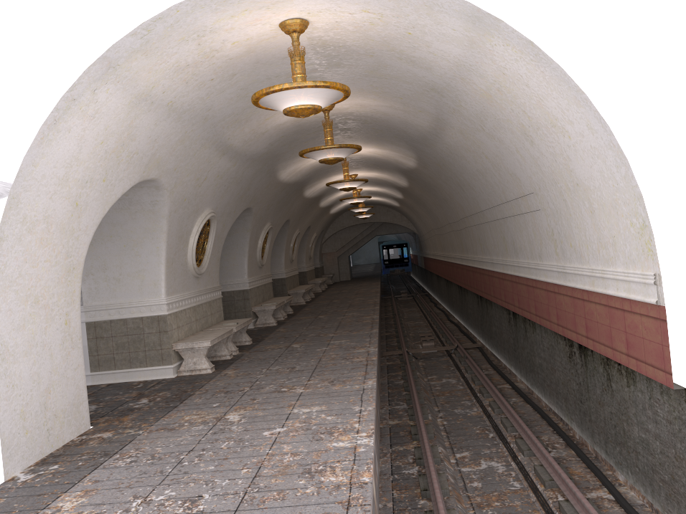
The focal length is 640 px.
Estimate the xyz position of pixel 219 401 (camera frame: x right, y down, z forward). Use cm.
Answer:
(-150, 175, 777)

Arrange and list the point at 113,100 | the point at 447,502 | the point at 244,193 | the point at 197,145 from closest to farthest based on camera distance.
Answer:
the point at 113,100 < the point at 447,502 < the point at 197,145 < the point at 244,193

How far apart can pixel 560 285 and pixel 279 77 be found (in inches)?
176

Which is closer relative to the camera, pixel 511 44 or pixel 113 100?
pixel 511 44

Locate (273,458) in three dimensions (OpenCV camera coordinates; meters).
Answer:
(-0.58, 1.68, 5.33)

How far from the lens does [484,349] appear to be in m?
15.3

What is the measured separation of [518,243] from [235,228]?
7494 millimetres

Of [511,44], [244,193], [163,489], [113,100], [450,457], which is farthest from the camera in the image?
[244,193]

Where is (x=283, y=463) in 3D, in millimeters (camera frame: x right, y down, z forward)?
(-479, 1674, 5172)

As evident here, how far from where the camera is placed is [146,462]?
5568mm

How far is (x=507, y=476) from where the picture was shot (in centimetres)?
743

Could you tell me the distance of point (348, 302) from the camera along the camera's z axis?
809 inches

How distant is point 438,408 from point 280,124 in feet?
17.9

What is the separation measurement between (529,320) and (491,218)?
2.20 metres

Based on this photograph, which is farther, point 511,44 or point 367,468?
point 511,44

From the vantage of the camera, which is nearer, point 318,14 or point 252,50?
point 318,14

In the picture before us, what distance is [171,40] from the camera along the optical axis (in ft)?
19.2

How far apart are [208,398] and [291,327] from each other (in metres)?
7.00

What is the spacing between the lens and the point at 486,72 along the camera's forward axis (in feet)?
21.1

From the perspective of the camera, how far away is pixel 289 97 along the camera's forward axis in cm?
612

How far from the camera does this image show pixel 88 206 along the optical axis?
688 centimetres

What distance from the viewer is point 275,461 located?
5.25 meters

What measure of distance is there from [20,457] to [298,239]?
62.6ft
